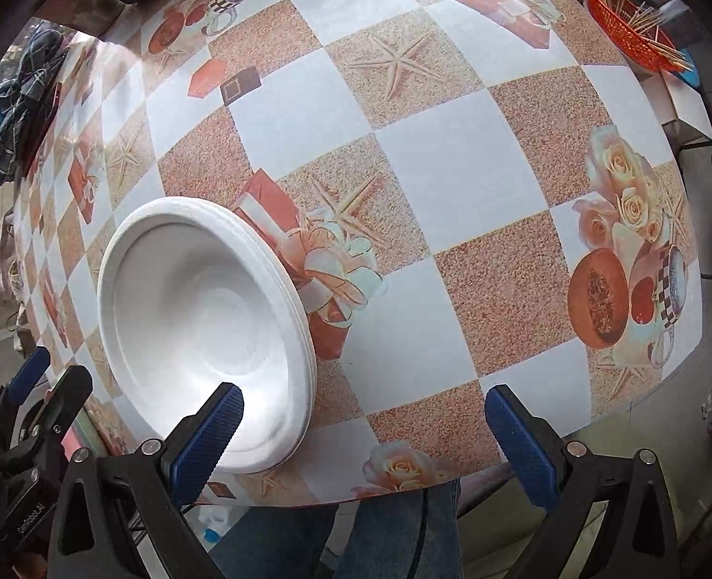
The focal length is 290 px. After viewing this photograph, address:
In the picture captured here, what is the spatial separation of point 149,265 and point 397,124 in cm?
14.1

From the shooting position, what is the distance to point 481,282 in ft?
0.411

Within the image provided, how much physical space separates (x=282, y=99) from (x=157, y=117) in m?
0.103

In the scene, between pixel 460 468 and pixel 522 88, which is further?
pixel 460 468

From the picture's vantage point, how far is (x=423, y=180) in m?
0.124

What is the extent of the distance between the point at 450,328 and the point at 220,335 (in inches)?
4.89

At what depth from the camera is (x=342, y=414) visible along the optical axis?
150mm

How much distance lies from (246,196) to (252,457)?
0.423 ft

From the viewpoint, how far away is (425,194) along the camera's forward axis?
125mm

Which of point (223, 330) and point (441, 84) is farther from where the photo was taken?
point (223, 330)

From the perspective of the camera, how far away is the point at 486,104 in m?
0.108

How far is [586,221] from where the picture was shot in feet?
0.344

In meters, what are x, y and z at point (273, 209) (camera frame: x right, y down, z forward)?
(-0.042, -0.040, 0.139)

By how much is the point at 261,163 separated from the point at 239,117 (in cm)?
3.5

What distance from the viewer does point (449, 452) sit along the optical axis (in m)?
0.141

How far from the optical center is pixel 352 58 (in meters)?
0.118

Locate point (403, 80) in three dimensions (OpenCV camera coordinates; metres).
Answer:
(0.023, -0.104, 0.116)

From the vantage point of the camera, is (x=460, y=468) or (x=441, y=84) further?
(x=460, y=468)

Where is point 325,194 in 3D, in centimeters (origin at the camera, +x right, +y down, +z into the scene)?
(-1.4, -4.5, 13.3)

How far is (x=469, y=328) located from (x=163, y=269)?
15.8cm

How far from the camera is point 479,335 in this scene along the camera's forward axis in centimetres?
12.9
